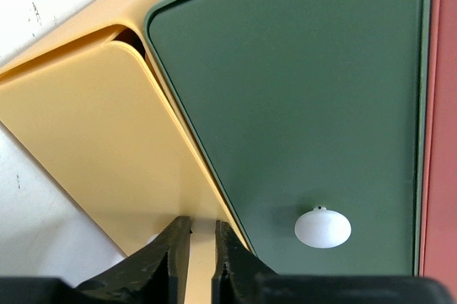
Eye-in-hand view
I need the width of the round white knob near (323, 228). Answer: 2.1 cm
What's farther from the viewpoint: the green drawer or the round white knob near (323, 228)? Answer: The round white knob
